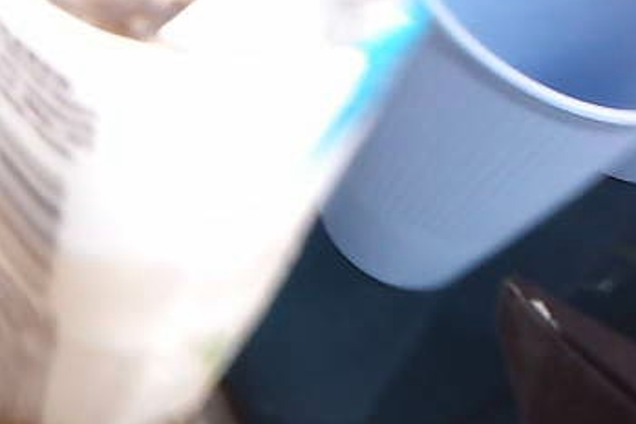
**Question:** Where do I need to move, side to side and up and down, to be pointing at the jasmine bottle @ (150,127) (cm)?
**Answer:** 0.9cm to the left and 3.5cm up should do it.

